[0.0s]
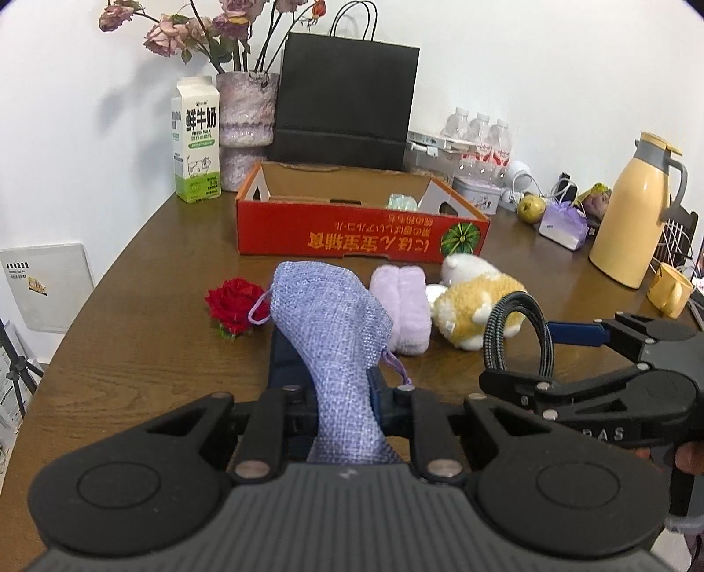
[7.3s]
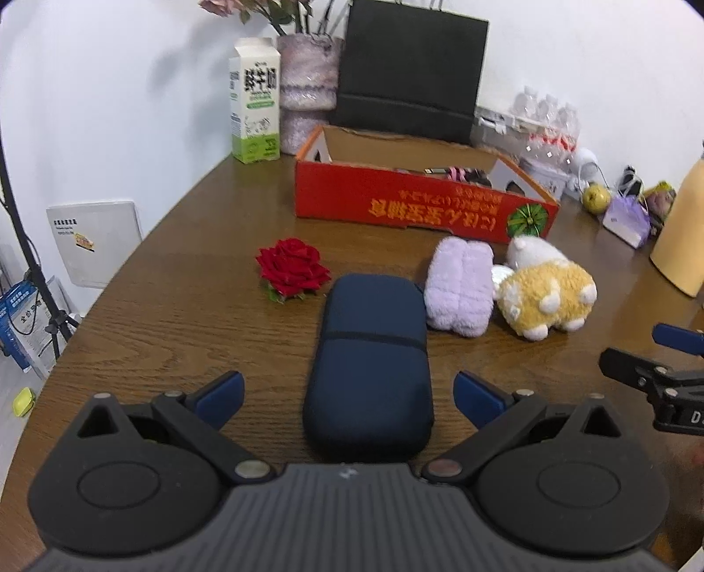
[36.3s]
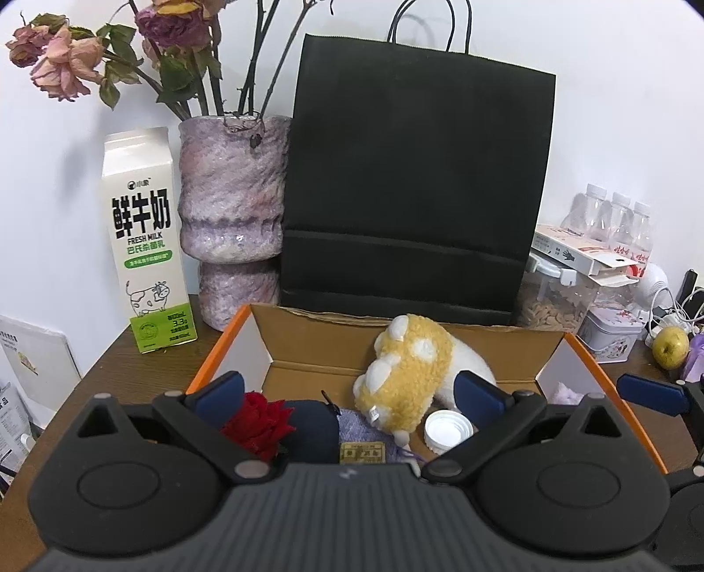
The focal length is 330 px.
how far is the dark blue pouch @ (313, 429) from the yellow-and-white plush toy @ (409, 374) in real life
7.9 cm
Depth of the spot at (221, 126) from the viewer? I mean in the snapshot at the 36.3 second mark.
25.2 cm
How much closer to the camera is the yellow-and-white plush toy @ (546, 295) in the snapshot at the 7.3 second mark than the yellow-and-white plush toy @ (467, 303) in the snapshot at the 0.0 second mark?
4.7 cm
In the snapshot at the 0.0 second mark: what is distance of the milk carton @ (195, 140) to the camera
48.3 cm
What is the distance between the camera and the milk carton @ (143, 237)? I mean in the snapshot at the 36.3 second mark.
26.7 cm
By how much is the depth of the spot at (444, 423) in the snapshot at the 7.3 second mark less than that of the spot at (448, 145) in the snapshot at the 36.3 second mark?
8.3 cm
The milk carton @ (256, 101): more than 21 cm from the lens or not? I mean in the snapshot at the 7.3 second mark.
yep
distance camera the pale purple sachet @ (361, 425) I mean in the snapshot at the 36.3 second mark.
24.1 cm
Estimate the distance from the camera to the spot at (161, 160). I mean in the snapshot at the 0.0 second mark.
62.3 cm
